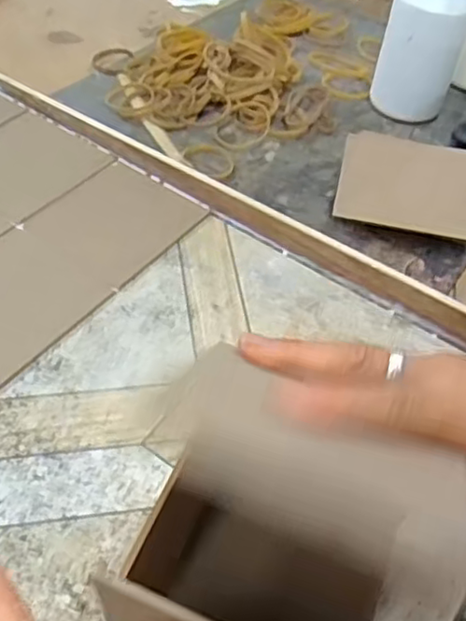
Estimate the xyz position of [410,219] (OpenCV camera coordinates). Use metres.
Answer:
(0.132, -0.067, 0.481)

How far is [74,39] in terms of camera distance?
69.0 cm

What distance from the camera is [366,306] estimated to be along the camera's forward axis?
0.463m

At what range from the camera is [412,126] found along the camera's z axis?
611 mm

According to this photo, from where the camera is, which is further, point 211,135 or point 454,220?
point 211,135

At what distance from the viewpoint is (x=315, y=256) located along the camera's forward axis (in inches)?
18.91

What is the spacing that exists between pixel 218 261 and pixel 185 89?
0.221m

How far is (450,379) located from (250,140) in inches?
14.75

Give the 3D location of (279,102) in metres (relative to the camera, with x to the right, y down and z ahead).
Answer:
(0.044, -0.197, 0.606)

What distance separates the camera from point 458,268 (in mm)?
491

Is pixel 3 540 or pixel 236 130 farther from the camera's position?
pixel 236 130

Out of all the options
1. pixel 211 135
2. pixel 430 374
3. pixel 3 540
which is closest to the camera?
pixel 430 374

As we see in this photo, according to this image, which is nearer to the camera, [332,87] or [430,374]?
[430,374]

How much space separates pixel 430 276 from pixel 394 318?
5.1 centimetres

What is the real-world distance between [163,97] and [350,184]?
0.683ft

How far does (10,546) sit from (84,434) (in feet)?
0.232

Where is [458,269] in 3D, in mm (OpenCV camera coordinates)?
(171, -31, 491)

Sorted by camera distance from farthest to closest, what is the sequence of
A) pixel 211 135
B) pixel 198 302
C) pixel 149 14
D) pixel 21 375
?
pixel 149 14
pixel 211 135
pixel 198 302
pixel 21 375

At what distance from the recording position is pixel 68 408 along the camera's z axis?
0.392 meters

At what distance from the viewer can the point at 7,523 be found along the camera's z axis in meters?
0.345

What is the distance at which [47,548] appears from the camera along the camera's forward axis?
339 millimetres

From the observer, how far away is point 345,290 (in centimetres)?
47.1

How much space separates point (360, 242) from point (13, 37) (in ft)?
1.433
